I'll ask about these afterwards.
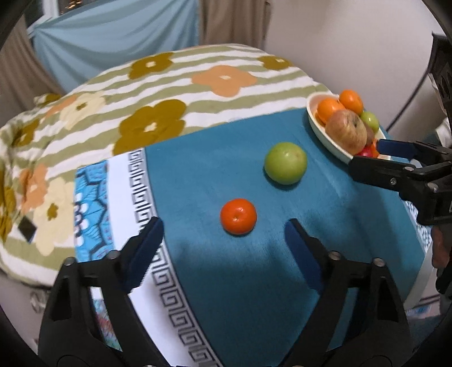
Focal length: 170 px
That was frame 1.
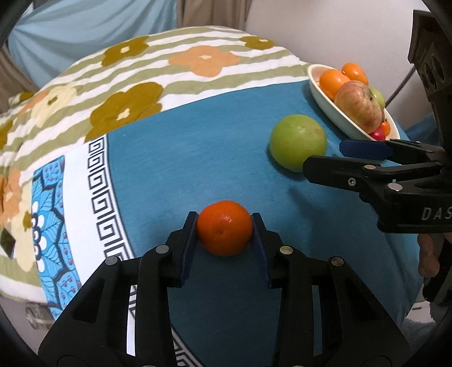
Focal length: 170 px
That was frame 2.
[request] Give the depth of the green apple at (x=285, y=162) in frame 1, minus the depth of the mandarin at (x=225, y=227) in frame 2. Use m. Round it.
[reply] 0.09
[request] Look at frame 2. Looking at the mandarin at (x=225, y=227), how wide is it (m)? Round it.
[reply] 0.04
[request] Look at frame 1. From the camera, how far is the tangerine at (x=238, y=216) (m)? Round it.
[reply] 0.16
